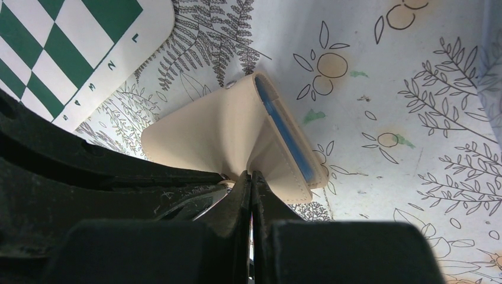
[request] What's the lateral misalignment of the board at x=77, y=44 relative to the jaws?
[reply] 11.8 cm to the left
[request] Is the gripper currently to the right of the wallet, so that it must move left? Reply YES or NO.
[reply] YES
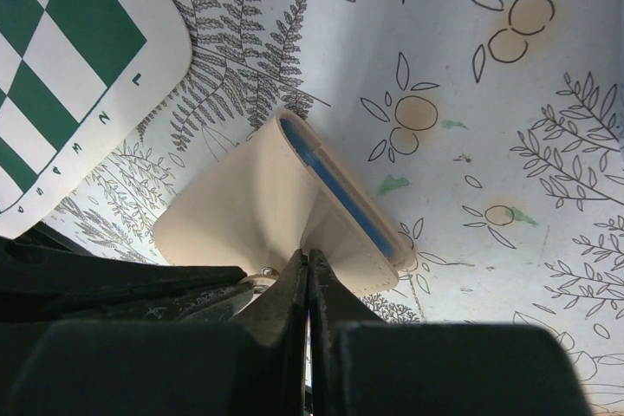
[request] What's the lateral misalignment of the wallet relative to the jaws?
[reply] 1.1 cm to the left
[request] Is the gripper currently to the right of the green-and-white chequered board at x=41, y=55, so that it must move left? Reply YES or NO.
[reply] YES
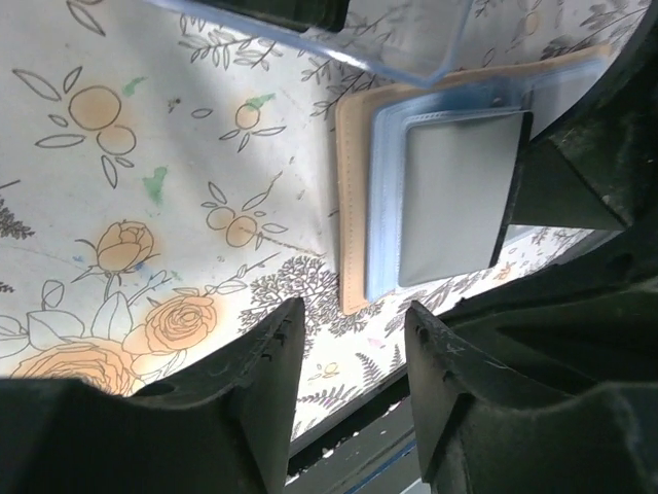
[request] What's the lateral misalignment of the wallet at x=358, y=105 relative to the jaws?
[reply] 0.2 cm to the right
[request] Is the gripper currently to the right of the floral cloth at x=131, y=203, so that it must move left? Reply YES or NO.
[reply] YES
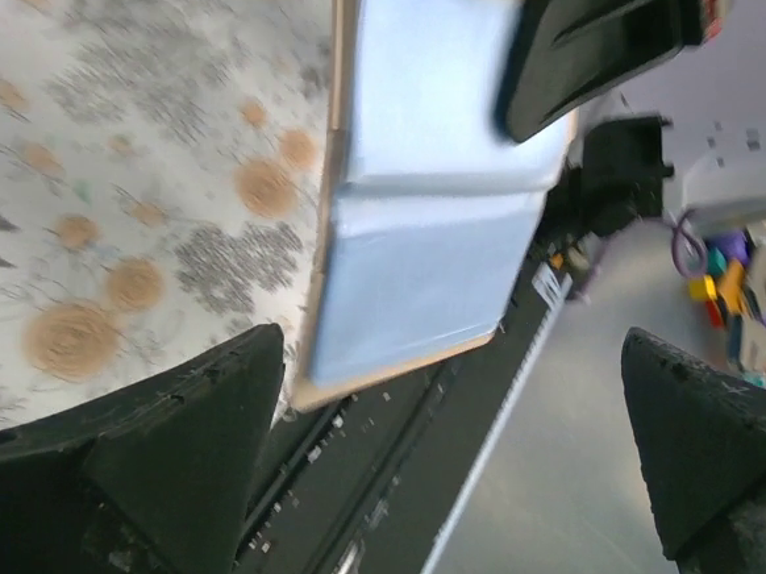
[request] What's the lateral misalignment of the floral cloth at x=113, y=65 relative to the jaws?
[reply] 19.9 cm to the left
